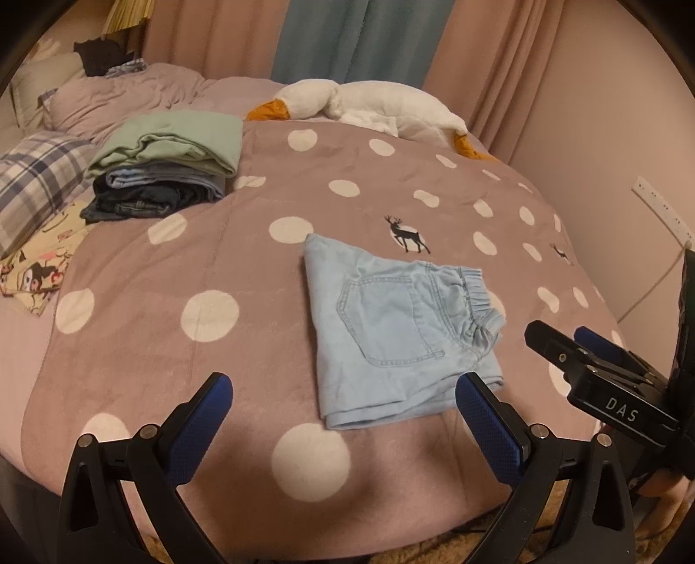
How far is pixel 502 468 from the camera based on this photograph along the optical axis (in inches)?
2.56

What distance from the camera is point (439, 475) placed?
0.21 meters

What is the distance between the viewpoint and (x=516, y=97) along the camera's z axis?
1.03 m

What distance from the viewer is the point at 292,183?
0.49 metres

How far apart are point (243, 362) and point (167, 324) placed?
9.8cm

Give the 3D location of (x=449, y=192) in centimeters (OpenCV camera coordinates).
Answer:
(26.4, -27.3, 61.9)

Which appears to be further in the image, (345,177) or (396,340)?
(345,177)

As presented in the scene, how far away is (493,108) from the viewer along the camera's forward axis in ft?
3.65

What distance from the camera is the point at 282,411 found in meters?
0.22

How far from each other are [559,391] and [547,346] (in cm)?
29.6

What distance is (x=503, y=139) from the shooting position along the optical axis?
1.25 m

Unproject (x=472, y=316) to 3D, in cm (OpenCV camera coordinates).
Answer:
(14.5, 2.1, 28.5)

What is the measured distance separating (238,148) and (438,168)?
499mm

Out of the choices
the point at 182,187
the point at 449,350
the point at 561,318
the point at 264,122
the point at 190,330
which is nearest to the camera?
the point at 190,330

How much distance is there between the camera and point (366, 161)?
57.0cm

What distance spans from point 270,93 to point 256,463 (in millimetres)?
1114

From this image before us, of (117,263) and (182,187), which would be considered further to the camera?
(182,187)

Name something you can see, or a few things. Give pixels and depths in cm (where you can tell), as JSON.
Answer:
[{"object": "pants", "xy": [391, 329], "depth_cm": 28.1}, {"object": "curtains", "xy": [360, 39]}, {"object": "bed", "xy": [130, 329], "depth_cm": 22.2}]
